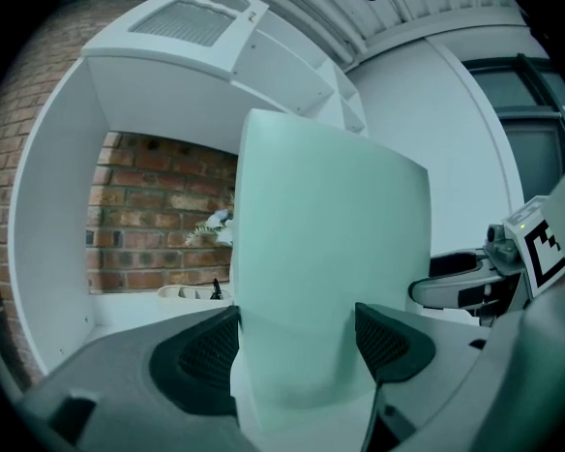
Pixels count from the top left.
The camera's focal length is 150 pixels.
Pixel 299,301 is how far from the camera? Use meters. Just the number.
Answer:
0.082
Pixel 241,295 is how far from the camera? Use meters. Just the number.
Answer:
0.078
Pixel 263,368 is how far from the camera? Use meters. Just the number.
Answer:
0.073
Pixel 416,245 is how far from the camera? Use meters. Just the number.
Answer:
0.103
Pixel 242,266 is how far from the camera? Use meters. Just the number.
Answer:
0.080
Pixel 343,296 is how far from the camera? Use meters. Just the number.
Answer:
0.088
